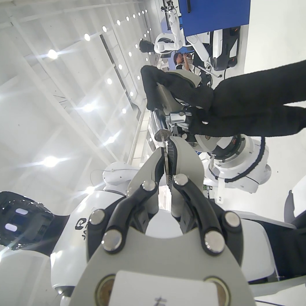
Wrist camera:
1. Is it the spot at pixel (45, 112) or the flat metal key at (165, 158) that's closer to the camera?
The flat metal key at (165, 158).
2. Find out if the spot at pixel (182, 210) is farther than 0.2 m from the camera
No.
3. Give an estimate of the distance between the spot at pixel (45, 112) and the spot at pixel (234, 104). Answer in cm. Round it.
385 cm.
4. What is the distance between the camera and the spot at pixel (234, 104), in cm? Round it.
13 cm.
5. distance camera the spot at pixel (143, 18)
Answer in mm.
5416 mm.
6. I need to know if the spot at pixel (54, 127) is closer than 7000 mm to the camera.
Yes.
